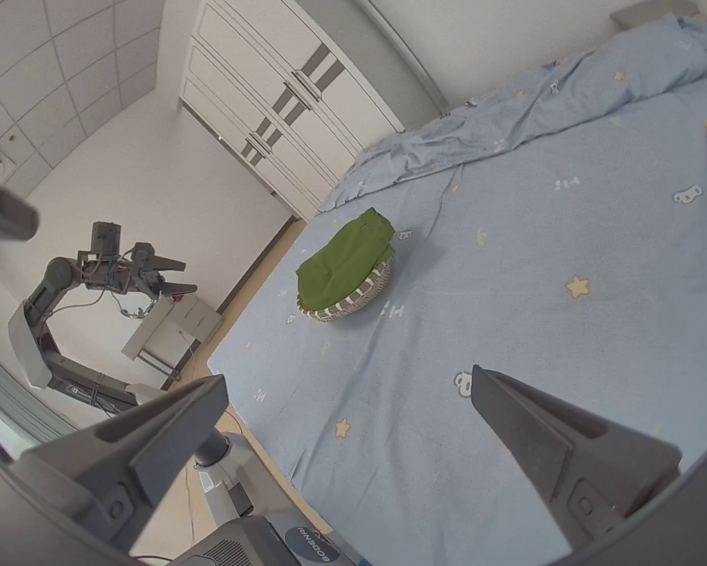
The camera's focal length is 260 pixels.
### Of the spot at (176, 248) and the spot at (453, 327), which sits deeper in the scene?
The spot at (176, 248).

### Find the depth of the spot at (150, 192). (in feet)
9.0ft.

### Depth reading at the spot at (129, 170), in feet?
8.3ft.

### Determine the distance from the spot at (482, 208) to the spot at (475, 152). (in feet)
0.8ft.

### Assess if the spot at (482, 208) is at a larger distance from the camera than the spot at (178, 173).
No.

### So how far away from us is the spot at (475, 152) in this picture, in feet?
2.2ft.

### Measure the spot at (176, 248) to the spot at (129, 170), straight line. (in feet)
4.1ft.

